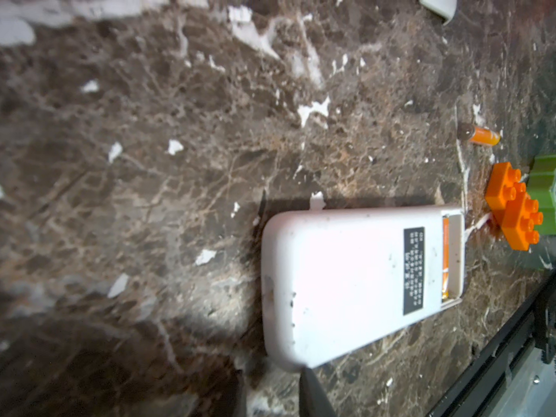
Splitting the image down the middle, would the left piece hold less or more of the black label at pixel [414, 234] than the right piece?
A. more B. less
B
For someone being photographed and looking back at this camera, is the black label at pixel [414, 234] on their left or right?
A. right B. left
B
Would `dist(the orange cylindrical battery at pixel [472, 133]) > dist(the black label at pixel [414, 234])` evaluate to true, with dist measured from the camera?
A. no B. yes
B
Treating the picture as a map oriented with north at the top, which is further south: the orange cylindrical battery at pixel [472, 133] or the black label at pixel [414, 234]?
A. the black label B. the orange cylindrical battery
A
